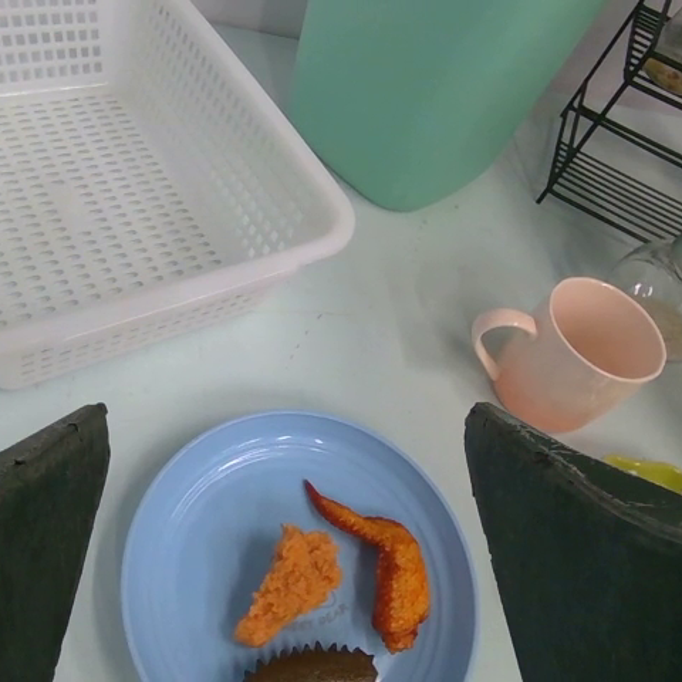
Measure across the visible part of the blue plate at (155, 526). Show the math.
Actual span: about 19.6 cm
Edge pixels: (125, 546), (466, 546)
Span in the image = 466 - 125 = 341 px
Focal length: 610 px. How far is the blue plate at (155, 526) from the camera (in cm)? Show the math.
Distance from the camera = focal length * actual span / span in the image = 610 * 19.6 / 341 = 35.1 cm
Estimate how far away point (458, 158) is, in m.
0.518
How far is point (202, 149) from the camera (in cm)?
48.4
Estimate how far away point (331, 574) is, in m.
0.325
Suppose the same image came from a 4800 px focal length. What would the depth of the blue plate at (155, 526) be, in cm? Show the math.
Distance from the camera = focal length * actual span / span in the image = 4800 * 19.6 / 341 = 275.9 cm
